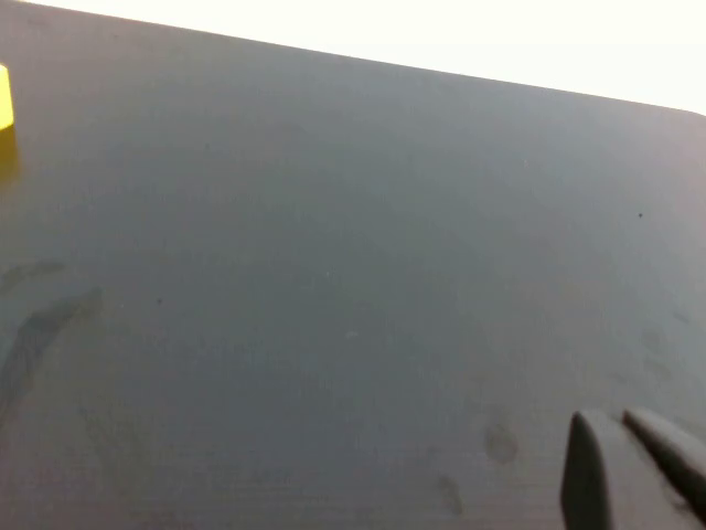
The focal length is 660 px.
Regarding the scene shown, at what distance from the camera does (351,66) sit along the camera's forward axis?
54.5 cm

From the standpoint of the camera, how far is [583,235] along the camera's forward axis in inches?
16.99

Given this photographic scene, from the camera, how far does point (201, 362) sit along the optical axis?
292 millimetres

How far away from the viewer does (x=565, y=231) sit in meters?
0.43

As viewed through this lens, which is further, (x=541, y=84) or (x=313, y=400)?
(x=541, y=84)

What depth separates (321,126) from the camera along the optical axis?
1.507 ft

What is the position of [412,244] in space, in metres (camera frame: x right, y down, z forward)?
(0.039, -0.016, 0.385)

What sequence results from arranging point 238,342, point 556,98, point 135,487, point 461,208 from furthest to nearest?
point 556,98 > point 461,208 > point 238,342 > point 135,487

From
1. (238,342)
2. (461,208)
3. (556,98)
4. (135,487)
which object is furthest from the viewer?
(556,98)

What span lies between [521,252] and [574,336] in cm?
6.6

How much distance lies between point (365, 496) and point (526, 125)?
36.2 centimetres

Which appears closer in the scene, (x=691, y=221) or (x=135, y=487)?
(x=135, y=487)

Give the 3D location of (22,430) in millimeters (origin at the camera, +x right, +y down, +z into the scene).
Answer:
(-120, 59, 252)

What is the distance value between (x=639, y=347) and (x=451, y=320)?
0.353 ft

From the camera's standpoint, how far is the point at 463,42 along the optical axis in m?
0.61

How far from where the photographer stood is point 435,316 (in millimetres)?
346

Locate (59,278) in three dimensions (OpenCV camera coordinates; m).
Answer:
(-0.131, 0.003, 0.308)

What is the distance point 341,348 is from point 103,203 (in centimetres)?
14.9

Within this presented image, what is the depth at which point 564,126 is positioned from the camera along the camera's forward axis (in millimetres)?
543

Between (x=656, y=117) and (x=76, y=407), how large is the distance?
1.801ft

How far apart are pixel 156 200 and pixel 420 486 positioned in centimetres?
20.5

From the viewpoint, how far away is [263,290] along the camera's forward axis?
331 mm

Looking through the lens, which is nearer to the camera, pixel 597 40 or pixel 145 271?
pixel 145 271
